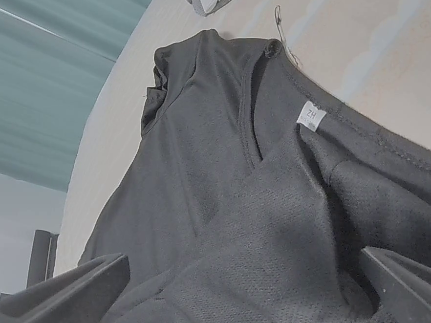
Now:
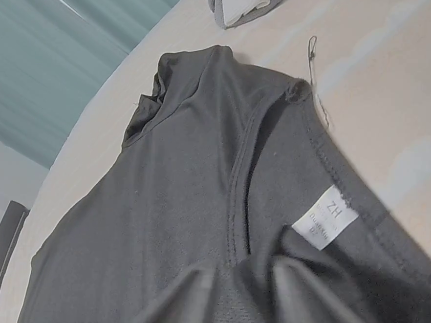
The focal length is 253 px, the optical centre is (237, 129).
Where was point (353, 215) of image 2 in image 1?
[323, 113]
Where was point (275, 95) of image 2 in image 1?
[257, 54]
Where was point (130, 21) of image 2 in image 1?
[108, 29]
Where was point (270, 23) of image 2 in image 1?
[242, 2]
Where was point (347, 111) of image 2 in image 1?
[308, 52]
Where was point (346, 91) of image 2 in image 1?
[306, 39]
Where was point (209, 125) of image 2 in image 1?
[213, 92]
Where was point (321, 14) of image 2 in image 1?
out of view
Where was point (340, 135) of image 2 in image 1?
[307, 68]
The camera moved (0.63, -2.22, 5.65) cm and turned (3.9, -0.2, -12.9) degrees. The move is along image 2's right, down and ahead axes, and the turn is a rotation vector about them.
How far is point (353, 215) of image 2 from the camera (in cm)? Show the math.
Match in image 1: (323, 113)
Lens distortion: too large to triangulate
Depth ≈ 9.4 cm
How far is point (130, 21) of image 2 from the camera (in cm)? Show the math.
Match in image 1: (108, 29)
Lens distortion: too large to triangulate
Depth ≈ 141.4 cm
